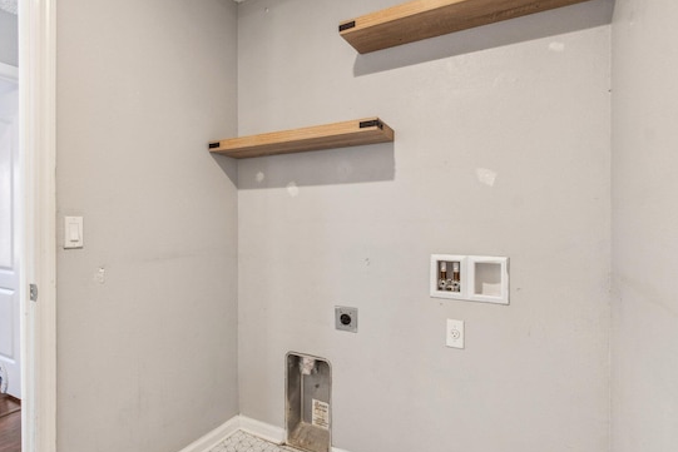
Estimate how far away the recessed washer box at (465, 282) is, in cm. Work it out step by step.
Edges: (429, 278), (509, 281)
Real size ≈ 32.2 cm
Apparent size = √((509 - 429)² + (281 - 278)²) = 80 px
Focal length ≈ 360 px
Depth = focal length × real size / apparent size = 360 × 32.2 / 80 = 144.9 cm
